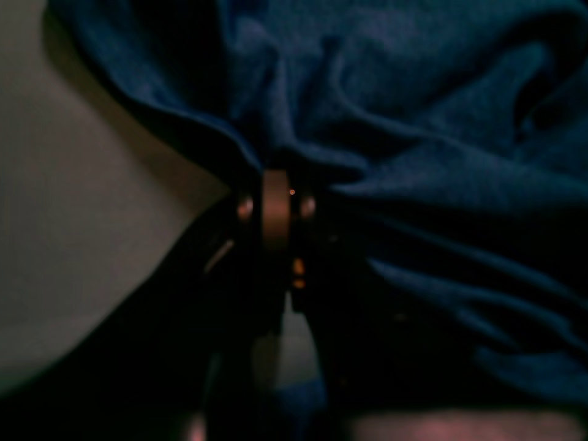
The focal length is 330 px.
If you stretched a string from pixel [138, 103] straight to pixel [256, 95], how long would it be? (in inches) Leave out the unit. 1.5
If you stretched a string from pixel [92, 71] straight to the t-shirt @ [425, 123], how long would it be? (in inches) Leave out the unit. 4.5
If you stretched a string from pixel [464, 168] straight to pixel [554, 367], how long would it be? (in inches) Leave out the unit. 3.2
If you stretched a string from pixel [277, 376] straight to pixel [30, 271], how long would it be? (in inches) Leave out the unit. 3.3
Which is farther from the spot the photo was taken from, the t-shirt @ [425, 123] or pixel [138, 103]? t-shirt @ [425, 123]
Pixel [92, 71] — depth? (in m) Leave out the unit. 0.103
